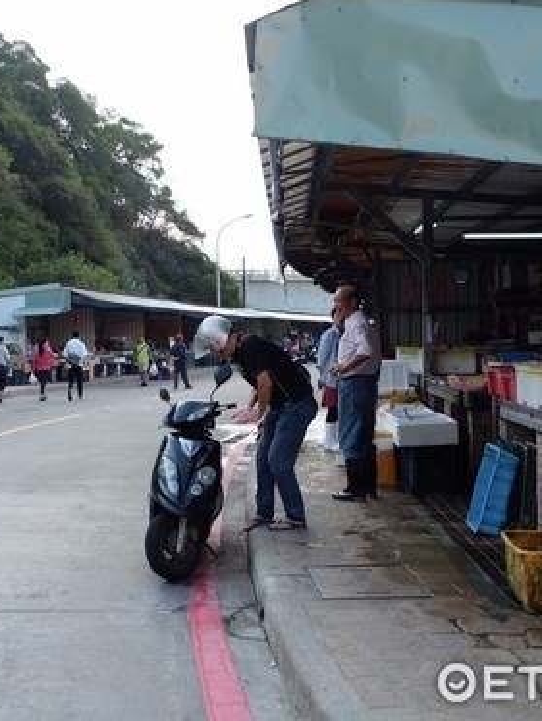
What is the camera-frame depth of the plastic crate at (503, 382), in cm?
748.0
